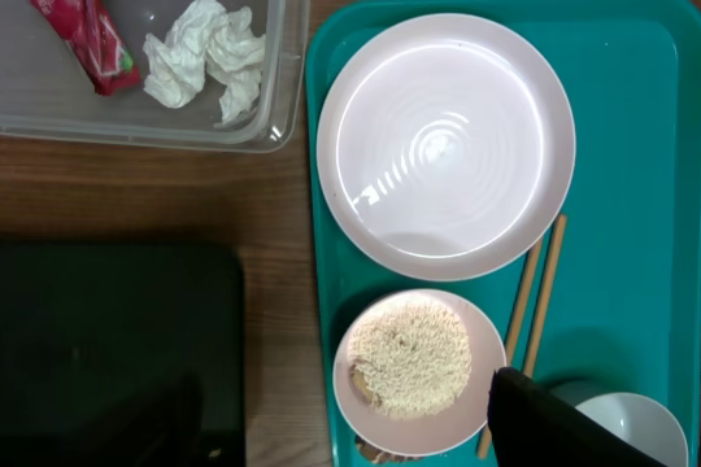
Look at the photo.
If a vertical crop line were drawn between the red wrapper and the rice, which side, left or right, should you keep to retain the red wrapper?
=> left
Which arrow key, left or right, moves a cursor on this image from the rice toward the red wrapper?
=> left
